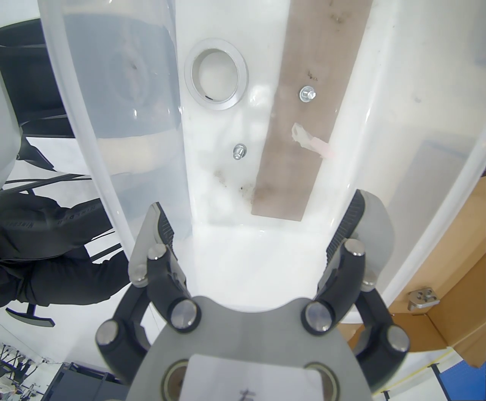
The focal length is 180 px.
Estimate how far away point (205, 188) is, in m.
0.205
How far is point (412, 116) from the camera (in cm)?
15.9
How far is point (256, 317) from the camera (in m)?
0.058
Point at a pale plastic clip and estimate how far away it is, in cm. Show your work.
Pixel: (312, 141)
Edge pixels: (291, 129), (331, 156)
Span in pixels = √((331 − 291)² + (156 − 129)²) = 48 px
Actual span ≈ 4.9 cm
Depth = focal length × actual span / span in pixels = 180 × 4.9 / 48 = 18.4 cm
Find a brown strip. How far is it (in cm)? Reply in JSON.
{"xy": [322, 57], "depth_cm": 14.0}
